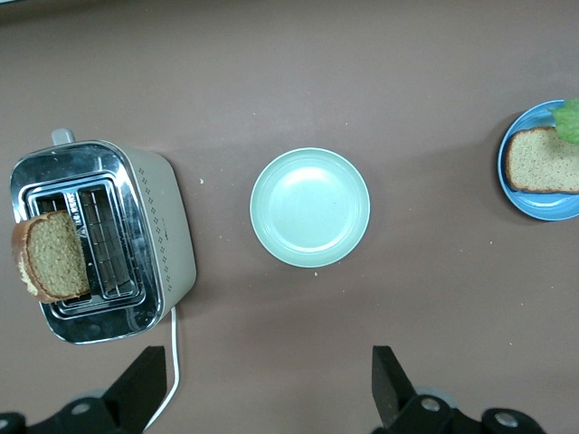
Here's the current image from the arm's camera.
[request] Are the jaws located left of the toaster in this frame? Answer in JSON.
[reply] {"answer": false}
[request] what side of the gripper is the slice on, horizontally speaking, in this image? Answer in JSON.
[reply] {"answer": "left"}
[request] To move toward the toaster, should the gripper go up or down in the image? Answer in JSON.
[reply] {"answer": "up"}
